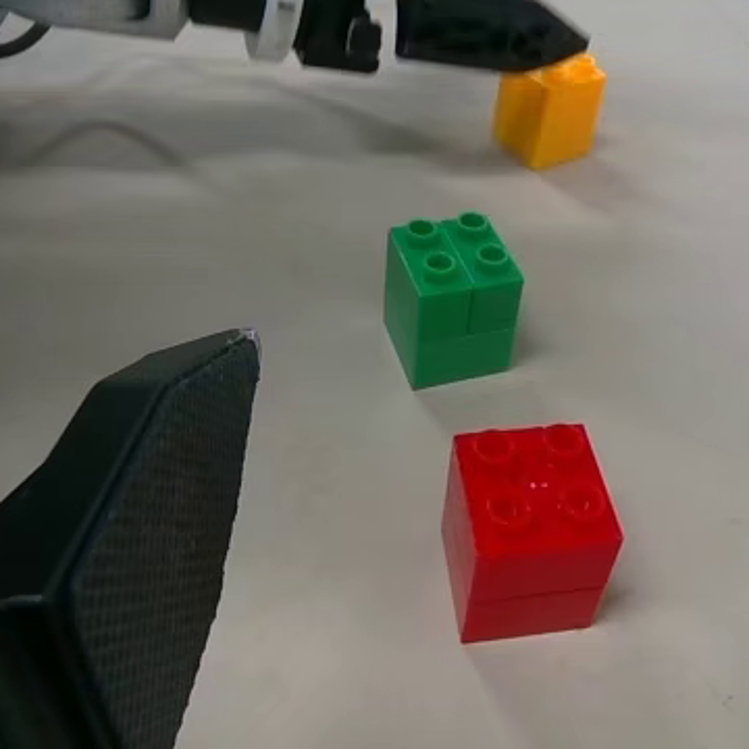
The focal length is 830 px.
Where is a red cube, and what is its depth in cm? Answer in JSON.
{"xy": [531, 527], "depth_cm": 17.6}
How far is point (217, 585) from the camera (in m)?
0.086
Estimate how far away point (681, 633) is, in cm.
19.9
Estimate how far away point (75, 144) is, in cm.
32.2
